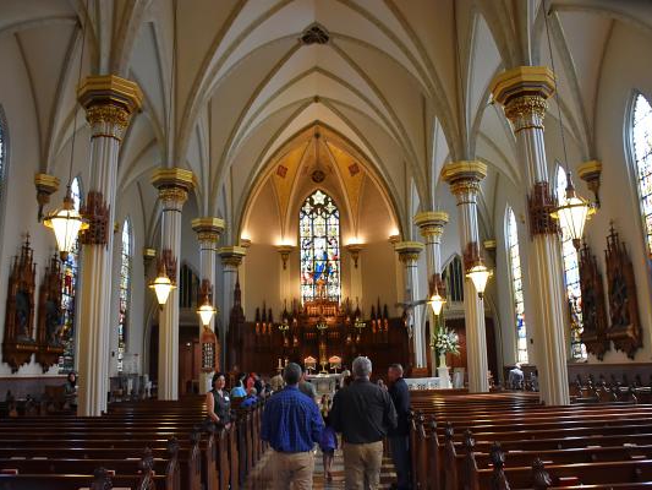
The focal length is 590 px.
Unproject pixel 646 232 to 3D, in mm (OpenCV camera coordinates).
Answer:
(9129, -366, 16873)

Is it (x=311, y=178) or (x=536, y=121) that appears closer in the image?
(x=536, y=121)

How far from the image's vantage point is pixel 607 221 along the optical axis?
1881 cm

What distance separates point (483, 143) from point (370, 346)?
1230 cm

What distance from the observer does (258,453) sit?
12.2 m

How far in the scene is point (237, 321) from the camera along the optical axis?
2961cm

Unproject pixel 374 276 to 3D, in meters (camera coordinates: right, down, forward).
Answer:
(2.75, 1.76, 33.29)

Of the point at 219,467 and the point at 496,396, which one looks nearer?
the point at 219,467

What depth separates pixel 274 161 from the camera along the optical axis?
2985 cm

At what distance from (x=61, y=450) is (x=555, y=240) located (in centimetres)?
931

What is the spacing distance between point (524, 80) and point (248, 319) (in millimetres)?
22708

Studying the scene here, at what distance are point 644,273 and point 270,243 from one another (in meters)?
21.0

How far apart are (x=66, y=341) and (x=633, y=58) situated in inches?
791

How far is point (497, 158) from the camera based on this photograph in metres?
25.1

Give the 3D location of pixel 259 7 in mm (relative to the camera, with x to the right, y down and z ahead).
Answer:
(-2025, -7250, 18103)

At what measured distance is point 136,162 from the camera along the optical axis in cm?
2401

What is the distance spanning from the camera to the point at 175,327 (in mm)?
17049

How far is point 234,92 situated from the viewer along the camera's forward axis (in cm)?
2260

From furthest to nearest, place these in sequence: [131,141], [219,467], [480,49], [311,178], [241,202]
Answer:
[311,178], [241,202], [131,141], [480,49], [219,467]

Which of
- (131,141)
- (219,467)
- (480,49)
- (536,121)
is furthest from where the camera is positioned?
(131,141)

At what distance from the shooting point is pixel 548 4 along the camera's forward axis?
14.9 metres

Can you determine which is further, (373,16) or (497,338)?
(497,338)

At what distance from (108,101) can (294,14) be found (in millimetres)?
9232
